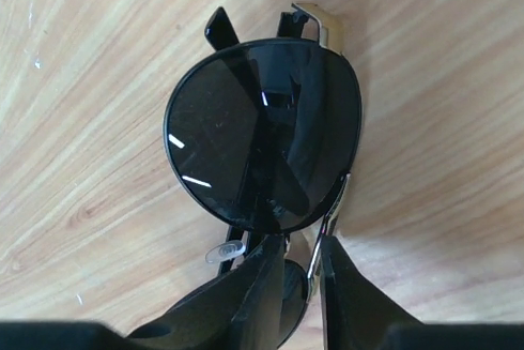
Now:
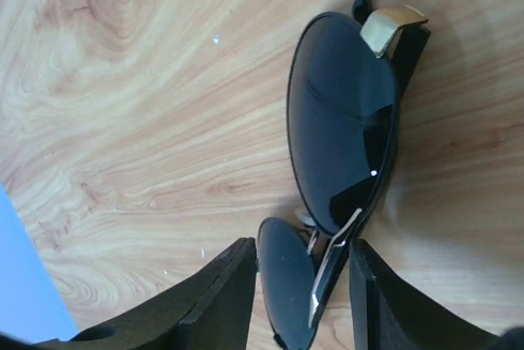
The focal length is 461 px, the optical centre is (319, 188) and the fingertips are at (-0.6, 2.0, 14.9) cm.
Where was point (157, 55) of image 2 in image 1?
out of view
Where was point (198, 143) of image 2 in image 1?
[46, 178]
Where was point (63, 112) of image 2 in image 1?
out of view
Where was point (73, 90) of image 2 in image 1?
out of view
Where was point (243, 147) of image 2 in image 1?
[88, 164]
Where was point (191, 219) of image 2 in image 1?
[60, 265]
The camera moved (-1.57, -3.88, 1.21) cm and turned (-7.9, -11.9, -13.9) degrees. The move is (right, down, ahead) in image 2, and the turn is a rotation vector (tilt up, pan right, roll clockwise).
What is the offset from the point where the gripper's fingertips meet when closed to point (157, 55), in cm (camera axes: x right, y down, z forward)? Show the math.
In image 1: out of view, so can't triangulate
Estimated depth: about 20.9 cm
Right of the camera = (x - centre x) * depth / focal length = (157 - 319) * 20.9 / 461 = -7.3 cm
Down from the camera = (y - centre y) * depth / focal length = (55 - 188) * 20.9 / 461 = -6.0 cm
Offset = (right, down, depth) - fingertips = (-7.3, -6.0, 20.9) - (-0.6, 2.0, 14.9) = (-6.7, -8.0, 6.0) cm
If I closed now, would that point be between the fingertips? no
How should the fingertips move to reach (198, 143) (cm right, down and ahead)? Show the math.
In image 1: (46, 178)
Lens distortion: small
With the camera's turn undone = (46, 178) rotated by (7.9, 11.9, 13.9) degrees = (175, 68)
Parallax in y = 68 - 143 = -75 px
Pixels from centre = 68 - 188 = -120 px
Depth = (focal length * move down - pixels from centre * move ahead) / parallax = (461 * (-3.88) - (-120) * 1.21) / (-75) = (-1788.68 - (-145.2)) / (-75) = -1643.48 / (-75) = 21.9 cm
Right of the camera = (x - centre x) * depth / focal length = (198 - 319) * 21.9 / 461 = -5.7 cm
Down from the camera = (y - centre y) * depth / focal length = (143 - 188) * 21.9 / 461 = -2.1 cm
Offset = (right, down, depth) - fingertips = (-5.7, -2.1, 21.9) - (-0.6, 2.0, 14.9) = (-5.1, -4.1, 7.0) cm
If I closed now, would that point be between the fingertips? no
